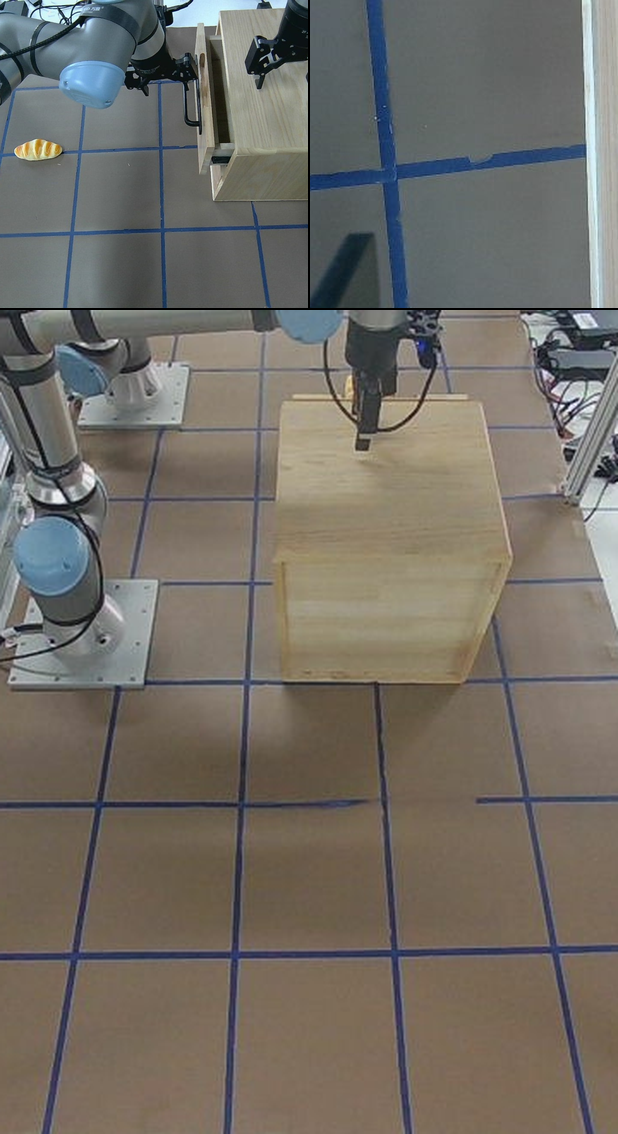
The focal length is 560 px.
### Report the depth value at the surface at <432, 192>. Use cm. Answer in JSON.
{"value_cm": 37.2}

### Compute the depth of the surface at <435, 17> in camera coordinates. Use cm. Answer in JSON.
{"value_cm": 35.0}

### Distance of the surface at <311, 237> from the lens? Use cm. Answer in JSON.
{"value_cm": 36.7}

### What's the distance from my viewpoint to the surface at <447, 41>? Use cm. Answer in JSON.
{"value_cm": 35.4}

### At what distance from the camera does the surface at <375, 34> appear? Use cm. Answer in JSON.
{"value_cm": 34.7}

